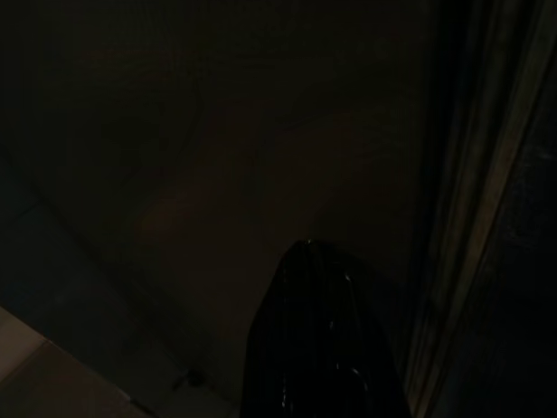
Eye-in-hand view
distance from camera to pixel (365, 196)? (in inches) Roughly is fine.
3in
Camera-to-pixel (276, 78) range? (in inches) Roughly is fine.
3in
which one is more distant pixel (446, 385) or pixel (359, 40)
pixel (446, 385)
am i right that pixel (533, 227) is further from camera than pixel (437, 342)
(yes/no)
no
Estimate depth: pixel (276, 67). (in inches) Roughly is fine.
3in
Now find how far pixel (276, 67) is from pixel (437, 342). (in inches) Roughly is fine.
3in
